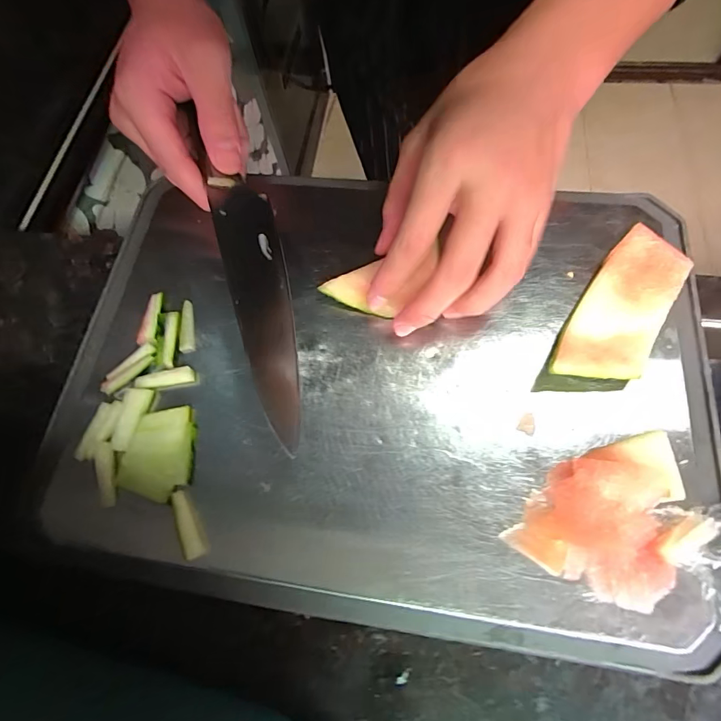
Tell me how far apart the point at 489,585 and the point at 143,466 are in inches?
7.73

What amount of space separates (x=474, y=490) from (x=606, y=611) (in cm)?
7.9

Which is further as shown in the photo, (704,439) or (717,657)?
(704,439)

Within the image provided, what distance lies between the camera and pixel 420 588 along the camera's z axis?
211 millimetres

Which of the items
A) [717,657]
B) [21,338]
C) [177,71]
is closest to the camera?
[717,657]

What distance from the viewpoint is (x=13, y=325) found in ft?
1.04

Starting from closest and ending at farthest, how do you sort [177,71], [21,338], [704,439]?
[704,439], [177,71], [21,338]

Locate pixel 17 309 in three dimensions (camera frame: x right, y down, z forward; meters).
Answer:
(-0.258, -0.039, 0.322)

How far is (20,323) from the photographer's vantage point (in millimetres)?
316

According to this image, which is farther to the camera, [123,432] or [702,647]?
[123,432]

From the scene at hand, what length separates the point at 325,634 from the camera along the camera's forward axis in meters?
0.23

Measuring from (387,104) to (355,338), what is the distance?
1.437ft

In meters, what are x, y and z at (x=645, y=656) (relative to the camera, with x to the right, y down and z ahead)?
(0.130, 0.135, 0.193)

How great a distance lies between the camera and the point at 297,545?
0.735 ft

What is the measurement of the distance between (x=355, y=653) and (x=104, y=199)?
507 mm

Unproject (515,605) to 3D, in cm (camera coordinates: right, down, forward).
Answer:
(7.5, 11.8, 20.5)

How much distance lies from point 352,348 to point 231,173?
5.19 inches

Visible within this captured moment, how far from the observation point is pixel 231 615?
23.6 centimetres

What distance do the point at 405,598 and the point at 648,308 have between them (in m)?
0.21

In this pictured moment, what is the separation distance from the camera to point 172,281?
28.7 cm

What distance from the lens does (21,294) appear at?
1.075ft

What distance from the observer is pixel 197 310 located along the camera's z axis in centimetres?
27.9

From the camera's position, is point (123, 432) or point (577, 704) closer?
point (577, 704)
